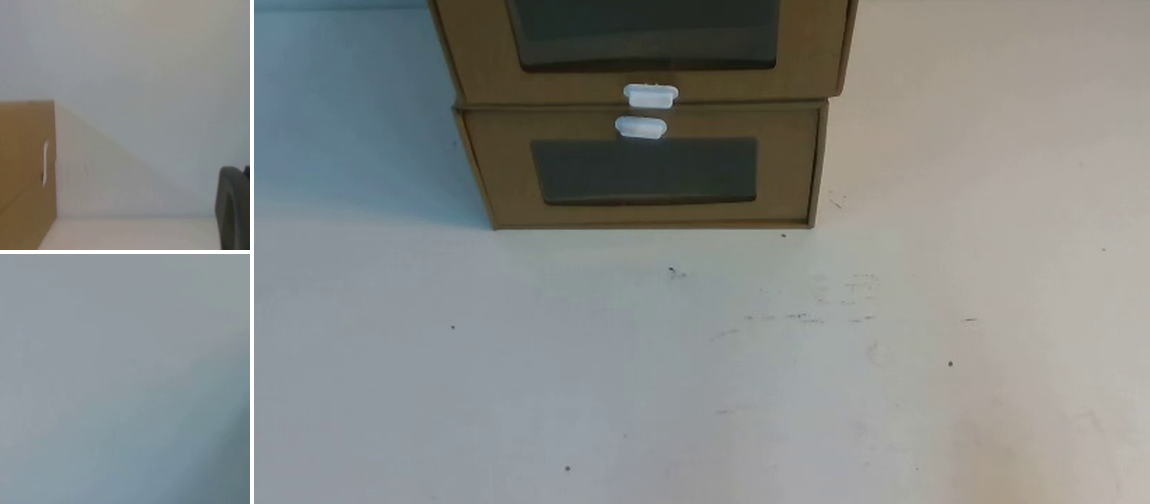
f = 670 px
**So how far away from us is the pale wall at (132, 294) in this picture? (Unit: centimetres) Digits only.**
52.9

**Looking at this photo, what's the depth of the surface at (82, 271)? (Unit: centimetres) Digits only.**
53.0

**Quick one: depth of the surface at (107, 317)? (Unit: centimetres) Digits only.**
53.6

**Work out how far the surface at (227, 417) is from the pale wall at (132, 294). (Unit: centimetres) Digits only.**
12.5

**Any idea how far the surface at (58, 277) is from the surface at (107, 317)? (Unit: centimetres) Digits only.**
4.8

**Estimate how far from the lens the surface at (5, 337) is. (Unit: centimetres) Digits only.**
55.0

